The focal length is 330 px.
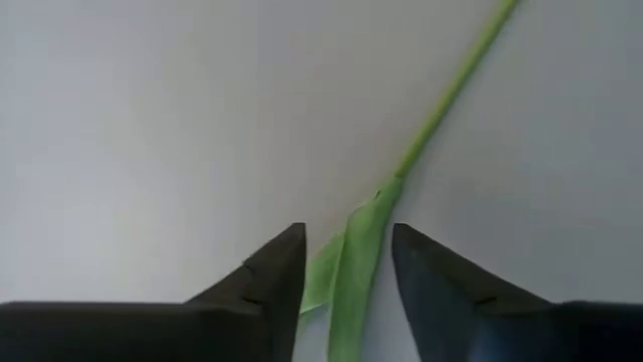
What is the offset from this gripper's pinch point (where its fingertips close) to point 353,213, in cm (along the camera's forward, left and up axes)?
(2.4, -0.2, 0.7)

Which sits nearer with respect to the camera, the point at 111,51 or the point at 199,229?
the point at 199,229

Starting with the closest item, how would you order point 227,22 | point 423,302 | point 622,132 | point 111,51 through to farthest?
point 423,302
point 622,132
point 227,22
point 111,51

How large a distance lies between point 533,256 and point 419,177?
0.157ft

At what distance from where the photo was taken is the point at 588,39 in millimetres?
108

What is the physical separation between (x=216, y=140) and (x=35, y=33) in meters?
0.167

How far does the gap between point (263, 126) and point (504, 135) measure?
0.100m

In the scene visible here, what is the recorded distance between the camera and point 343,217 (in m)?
0.137

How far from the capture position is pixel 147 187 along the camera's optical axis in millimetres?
177

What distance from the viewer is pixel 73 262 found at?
0.198 m

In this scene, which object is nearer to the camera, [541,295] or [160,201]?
[541,295]

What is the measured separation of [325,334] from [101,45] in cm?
20.4

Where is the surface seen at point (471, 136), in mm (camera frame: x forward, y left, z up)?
(120, -55, 18)

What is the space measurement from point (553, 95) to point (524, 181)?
0.031m

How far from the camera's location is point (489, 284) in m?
0.065

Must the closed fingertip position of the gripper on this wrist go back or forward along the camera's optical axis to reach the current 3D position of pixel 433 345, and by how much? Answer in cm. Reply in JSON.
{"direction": "back", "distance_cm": 3.3}

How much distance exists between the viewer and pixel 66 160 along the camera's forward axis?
201 millimetres

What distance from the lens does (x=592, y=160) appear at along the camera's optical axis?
0.107 m

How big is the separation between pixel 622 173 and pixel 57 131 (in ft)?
0.937

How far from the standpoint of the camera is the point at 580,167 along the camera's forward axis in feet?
0.355

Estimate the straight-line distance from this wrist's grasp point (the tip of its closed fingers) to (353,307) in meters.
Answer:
0.034

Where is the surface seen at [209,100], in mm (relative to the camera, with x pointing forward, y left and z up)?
(163, 57, 42)

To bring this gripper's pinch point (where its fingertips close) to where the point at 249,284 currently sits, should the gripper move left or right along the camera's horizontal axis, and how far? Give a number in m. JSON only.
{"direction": "left", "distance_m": 0.025}

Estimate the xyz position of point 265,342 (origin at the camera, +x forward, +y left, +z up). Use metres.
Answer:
(0.055, 0.010, -0.027)

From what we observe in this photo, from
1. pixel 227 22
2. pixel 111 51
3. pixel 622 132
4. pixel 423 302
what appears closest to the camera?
pixel 423 302

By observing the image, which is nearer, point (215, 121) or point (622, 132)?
point (622, 132)

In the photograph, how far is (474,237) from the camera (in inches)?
4.70
